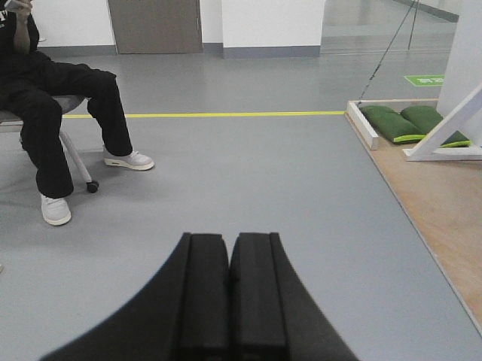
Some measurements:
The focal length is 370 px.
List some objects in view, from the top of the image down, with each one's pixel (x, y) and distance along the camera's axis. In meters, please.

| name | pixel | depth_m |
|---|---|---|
| brown door | [140, 26] | 3.936 |
| green sandbag | [425, 118] | 2.146 |
| green sandbag | [392, 125] | 2.071 |
| white wooden frame | [428, 149] | 1.861 |
| white shoe | [135, 160] | 1.919 |
| white shoe | [55, 211] | 1.567 |

